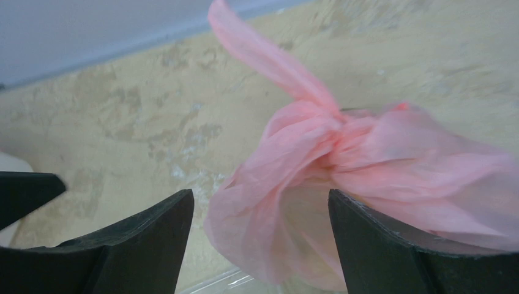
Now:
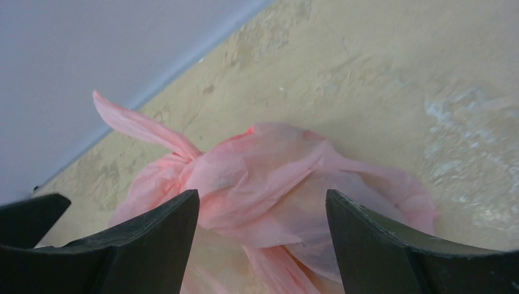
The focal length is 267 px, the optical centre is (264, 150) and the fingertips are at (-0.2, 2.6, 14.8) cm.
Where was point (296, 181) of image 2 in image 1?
[482, 174]
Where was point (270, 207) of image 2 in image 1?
[452, 193]
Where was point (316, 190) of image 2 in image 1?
[494, 187]
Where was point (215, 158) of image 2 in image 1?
[401, 125]
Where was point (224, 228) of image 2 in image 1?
[389, 199]
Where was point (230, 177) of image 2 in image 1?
[416, 150]
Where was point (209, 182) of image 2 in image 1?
[392, 148]
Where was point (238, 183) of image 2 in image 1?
[424, 158]
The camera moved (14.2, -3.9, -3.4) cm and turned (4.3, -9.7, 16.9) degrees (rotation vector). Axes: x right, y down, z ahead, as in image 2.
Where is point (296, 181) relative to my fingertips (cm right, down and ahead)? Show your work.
Match in image 1: (482, 174)
Lens distortion: small
Without the rotation = (482, 174) rotated by (-4.3, 9.7, -16.9) degrees = (570, 116)
Parallax in x = 570 - 296 = 274 px
Pixels from centre = 570 - 264 = 306 px
Depth = (focal length * move right - pixels from centre * move ahead) / parallax = (267 * 14.2 - 306 * (-3.4)) / 274 = (3791.4 - (-1040.4)) / 274 = 4831.8 / 274 = 17.6 cm
Right of the camera = (x - centre x) * depth / focal length = (296 - 264) * 17.6 / 267 = 2.1 cm
Down from the camera = (y - centre y) * depth / focal length = (181 - 150) * 17.6 / 267 = 2.0 cm
Offset = (right, down, depth) - fingertips = (2.1, 2.0, 17.6) - (-0.2, 2.6, 14.8) = (2.3, -0.6, 2.8) cm
Between the fingers? no
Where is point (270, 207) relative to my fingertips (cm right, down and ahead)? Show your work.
Match in image 1: (452, 193)
Lens distortion: small
Without the rotation = (452, 193) rotated by (-4.3, 9.7, -16.9) degrees = (540, 148)
Parallax in x = 540 - 270 = 270 px
Pixels from centre = 540 - 264 = 276 px
Depth = (focal length * move right - pixels from centre * move ahead) / parallax = (267 * 14.2 - 276 * (-3.4)) / 270 = (3791.4 - (-938.4)) / 270 = 4729.8 / 270 = 17.5 cm
Right of the camera = (x - centre x) * depth / focal length = (270 - 264) * 17.5 / 267 = 0.4 cm
Down from the camera = (y - centre y) * depth / focal length = (207 - 150) * 17.5 / 267 = 3.7 cm
Offset = (right, down, depth) - fingertips = (0.4, 3.7, 17.5) - (-0.2, 2.6, 14.8) = (0.6, 1.1, 2.7) cm
Between the fingers? no
